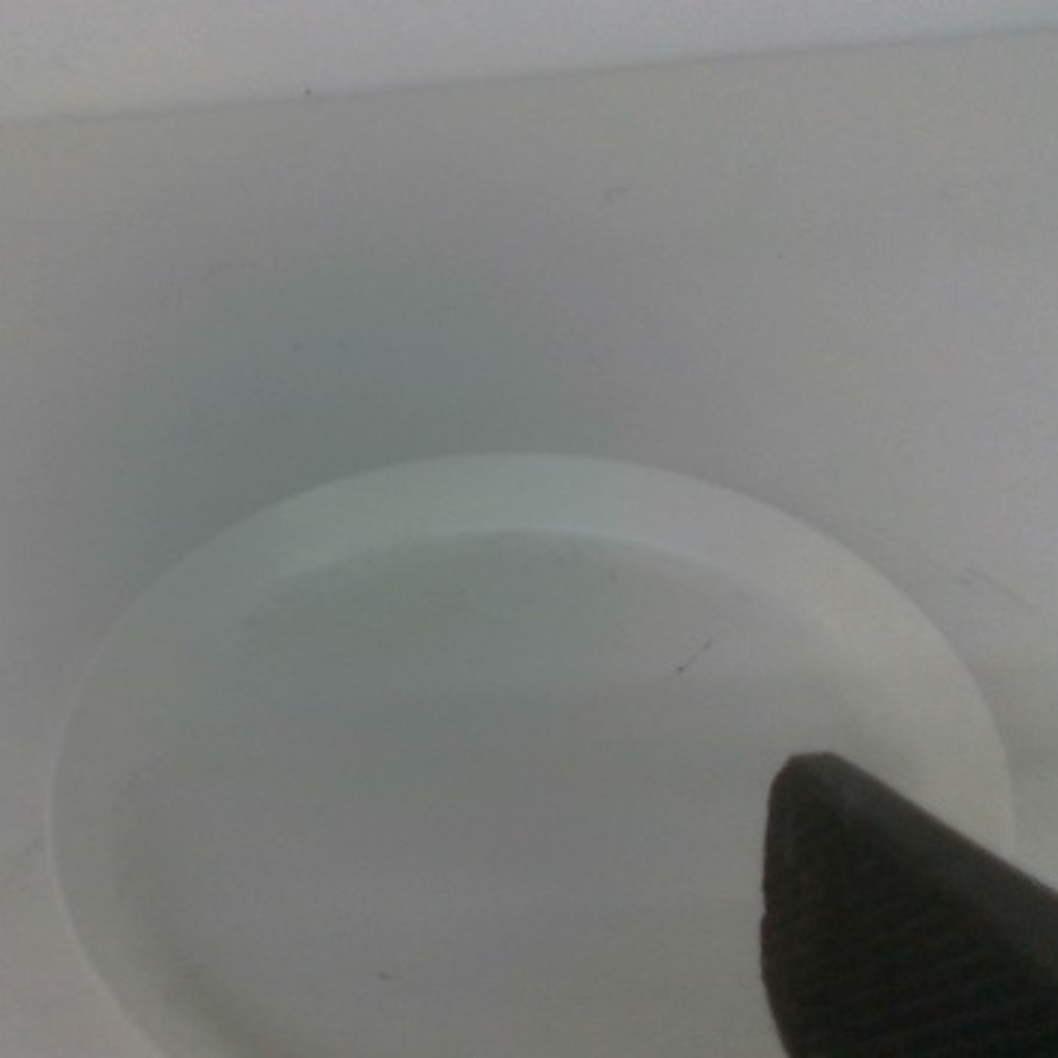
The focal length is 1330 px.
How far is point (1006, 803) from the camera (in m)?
0.247
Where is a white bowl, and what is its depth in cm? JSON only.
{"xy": [542, 736], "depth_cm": 28.5}
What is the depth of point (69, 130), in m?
0.617
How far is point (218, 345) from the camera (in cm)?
44.3
